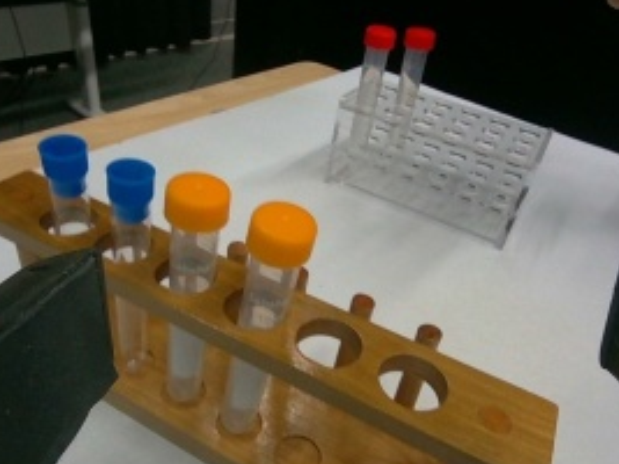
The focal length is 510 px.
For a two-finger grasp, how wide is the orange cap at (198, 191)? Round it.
2 cm
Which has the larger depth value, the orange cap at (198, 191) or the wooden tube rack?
the wooden tube rack
